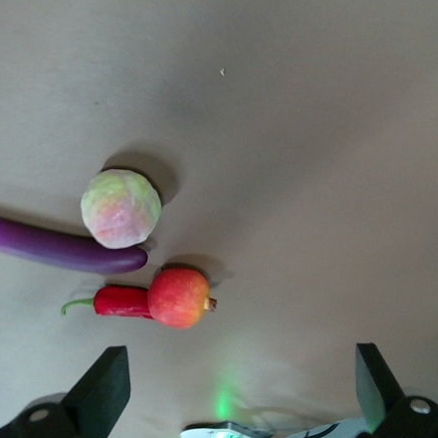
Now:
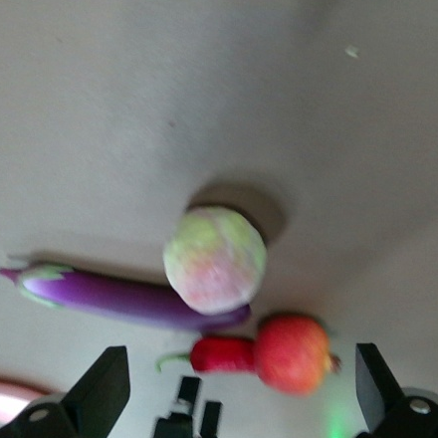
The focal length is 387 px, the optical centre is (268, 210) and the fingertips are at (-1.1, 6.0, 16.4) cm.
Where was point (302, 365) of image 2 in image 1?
[185, 302]
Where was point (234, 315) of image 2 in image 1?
[134, 260]
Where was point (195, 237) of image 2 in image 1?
[107, 187]
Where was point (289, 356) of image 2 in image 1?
[175, 295]
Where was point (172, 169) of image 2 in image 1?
[93, 137]
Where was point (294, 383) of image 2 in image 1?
[178, 315]
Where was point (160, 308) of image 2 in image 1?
[72, 249]
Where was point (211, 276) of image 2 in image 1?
[117, 216]
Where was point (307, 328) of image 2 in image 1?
[192, 275]
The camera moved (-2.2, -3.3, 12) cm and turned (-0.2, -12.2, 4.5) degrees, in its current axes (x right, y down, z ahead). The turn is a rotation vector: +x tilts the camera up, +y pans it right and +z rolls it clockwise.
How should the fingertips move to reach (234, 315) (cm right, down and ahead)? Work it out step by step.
Same point in image 1: (134, 260)
Lens distortion: small
With the camera's turn undone = (134, 260) rotated by (0.2, 12.2, -4.5) degrees = (225, 263)
Disparity in y = 263 − 315 = -52 px
Pixels from centre = 263 − 210 = 53 px
Depth = (focal length × move down − pixels from centre × move ahead) ÷ disparity = (387 × (-3.3) − 53 × 12) ÷ (-52) = (-1277.1 − 636) ÷ (-52) = -1913.1 ÷ (-52) = 36.8 cm
Right of the camera = (x − centre x) × depth ÷ focal length = (234 − 268) × 36.8 ÷ 387 = -3.2 cm
Down from the camera = (y − centre y) × depth ÷ focal length = (315 − 210) × 36.8 ÷ 387 = 10.0 cm
Offset = (right, down, depth) − fingertips = (-3.2, 10.0, 36.8) − (-1.1, 6.0, 16.4) = (-2.1, 4.0, 20.4) cm
Would the fingertips close on that exact spot? no
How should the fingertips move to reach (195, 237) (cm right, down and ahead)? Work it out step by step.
Same point in image 1: (107, 187)
Lens distortion: small
With the camera's turn undone = (107, 187) rotated by (0.2, 12.2, -4.5) degrees = (196, 196)
Disparity in y = 196 − 237 = -41 px
Pixels from centre = 196 − 210 = -14 px
Depth = (focal length × move down − pixels from centre × move ahead) ÷ disparity = (387 × (-3.3) − (-14) × 12) ÷ (-41) = (-1277.1 − (-168)) ÷ (-41) = -1109.1 ÷ (-41) = 27.1 cm
Right of the camera = (x − centre x) × depth ÷ focal length = (195 − 268) × 27.1 ÷ 387 = -5.1 cm
Down from the camera = (y − centre y) × depth ÷ focal length = (237 − 210) × 27.1 ÷ 387 = 1.9 cm
Offset = (right, down, depth) − fingertips = (-5.1, 1.9, 27.1) − (-1.1, 6.0, 16.4) = (-4.0, -4.1, 10.7) cm
Would the fingertips close on that exact spot? no
